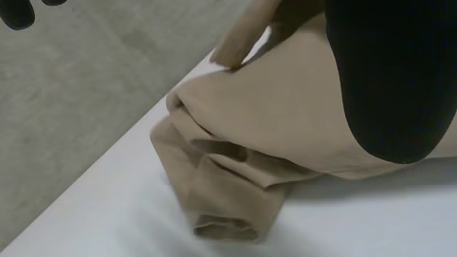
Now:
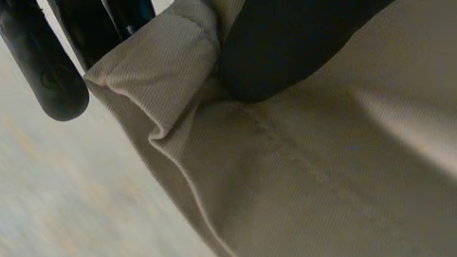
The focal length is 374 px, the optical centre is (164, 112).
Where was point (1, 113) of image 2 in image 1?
out of view
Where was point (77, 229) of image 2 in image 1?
out of view
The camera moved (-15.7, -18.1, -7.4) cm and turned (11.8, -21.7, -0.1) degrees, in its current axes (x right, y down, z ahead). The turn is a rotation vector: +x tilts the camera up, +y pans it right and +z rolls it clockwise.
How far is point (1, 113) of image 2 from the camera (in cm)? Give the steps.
Same point in image 1: out of view, so can't triangulate
Depth by eye ~ 69.3 cm
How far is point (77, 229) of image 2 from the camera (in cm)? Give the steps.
Same point in image 1: out of view, so can't triangulate
Depth by eye ~ 65.9 cm
